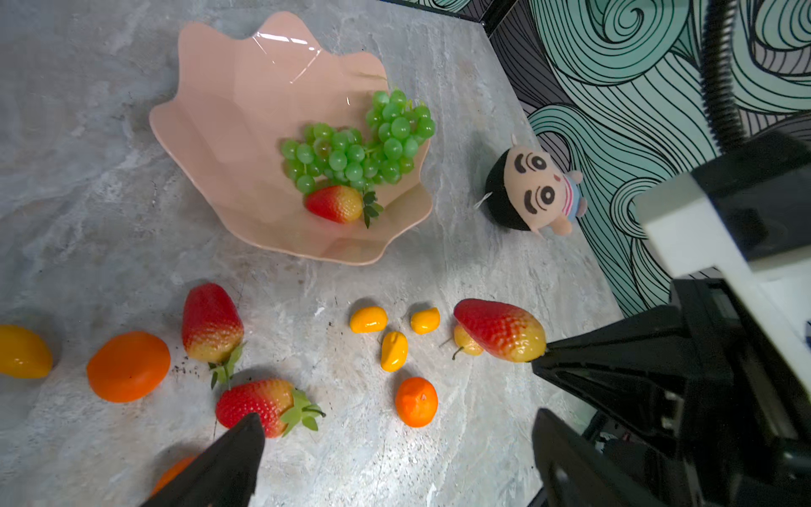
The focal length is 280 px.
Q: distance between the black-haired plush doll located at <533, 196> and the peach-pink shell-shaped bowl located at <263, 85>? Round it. I get 34 cm.
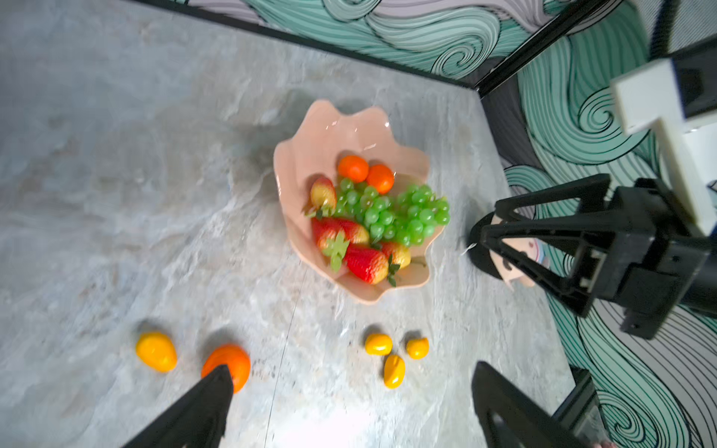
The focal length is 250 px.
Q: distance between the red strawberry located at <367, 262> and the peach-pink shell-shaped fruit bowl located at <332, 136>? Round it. I get 17 cm.
